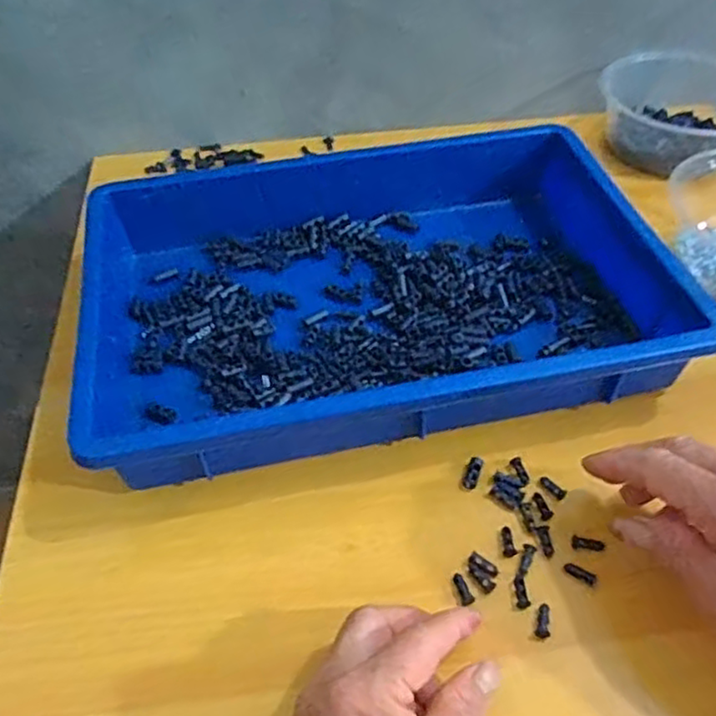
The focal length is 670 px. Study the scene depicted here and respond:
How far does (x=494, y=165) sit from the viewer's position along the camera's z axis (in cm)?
52.6

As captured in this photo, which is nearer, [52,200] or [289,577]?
[289,577]

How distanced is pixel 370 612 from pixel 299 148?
18.22 inches

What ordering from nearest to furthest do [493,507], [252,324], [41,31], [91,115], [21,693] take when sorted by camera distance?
[21,693] → [493,507] → [252,324] → [41,31] → [91,115]

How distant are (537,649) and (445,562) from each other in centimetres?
6.1

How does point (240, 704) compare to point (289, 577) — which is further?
point (289, 577)

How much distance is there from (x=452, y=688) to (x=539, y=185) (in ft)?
1.24

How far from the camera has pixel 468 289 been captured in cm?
47.6

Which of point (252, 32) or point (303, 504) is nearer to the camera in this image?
point (303, 504)

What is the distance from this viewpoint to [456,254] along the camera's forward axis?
0.51m

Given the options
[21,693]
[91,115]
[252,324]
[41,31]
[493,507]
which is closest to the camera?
[21,693]

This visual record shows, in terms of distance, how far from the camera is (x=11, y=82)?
0.57 meters

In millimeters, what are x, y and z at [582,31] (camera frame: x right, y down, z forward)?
(197, -287, 598)

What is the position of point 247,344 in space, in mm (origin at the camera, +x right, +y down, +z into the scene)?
(-73, -9, 445)

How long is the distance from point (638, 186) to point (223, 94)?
0.38m

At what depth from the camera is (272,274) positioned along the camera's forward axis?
496 millimetres

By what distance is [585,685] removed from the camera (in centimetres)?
31.0

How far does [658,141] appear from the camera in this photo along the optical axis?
0.58 meters

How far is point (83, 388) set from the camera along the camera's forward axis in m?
0.36

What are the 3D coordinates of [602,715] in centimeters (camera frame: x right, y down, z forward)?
(11.4, 16.6, 30.1)

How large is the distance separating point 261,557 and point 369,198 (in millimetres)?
301

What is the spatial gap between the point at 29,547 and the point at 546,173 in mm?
430

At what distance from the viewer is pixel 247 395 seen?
416 mm
